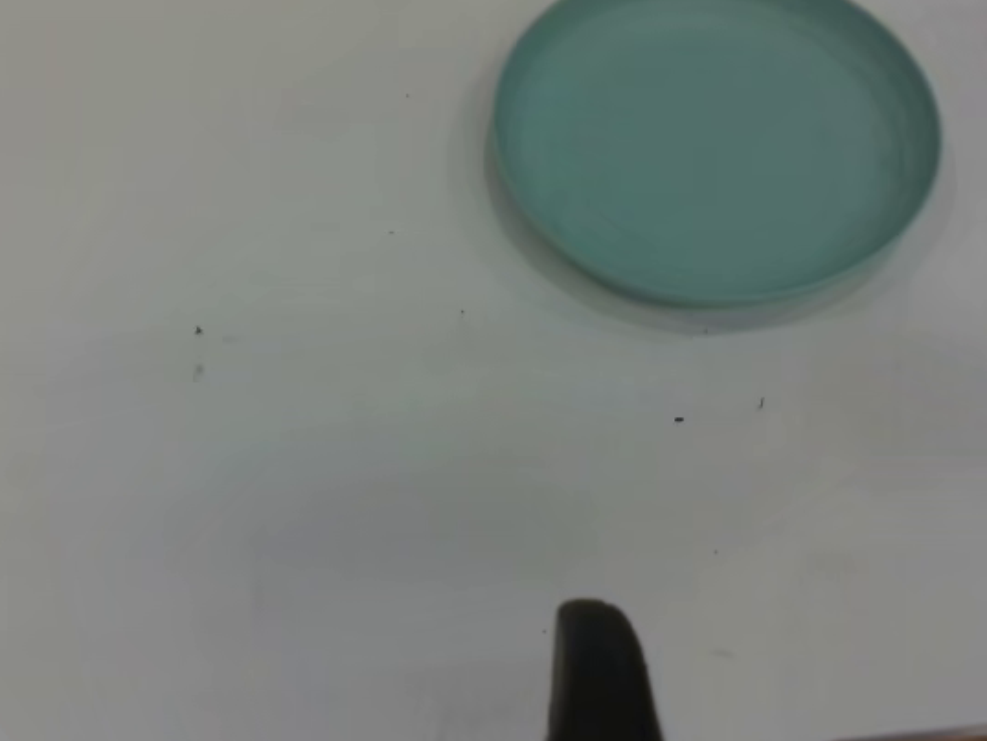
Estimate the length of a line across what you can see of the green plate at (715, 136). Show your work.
Real size ~ 19.7 cm
Opposite edges: (495, 137), (938, 137)
Size in pixels = 938 - 495 = 443 px
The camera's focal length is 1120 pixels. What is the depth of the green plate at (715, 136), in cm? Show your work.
Depth = focal length * real size / size in pixels = 1120 * 19.7 / 443 = 49.8 cm
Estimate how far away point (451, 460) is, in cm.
46.8
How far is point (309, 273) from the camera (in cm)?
51.3
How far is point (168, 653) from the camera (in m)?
0.438
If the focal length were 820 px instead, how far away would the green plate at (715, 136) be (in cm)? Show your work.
Depth = focal length * real size / size in pixels = 820 * 19.7 / 443 = 36.5 cm
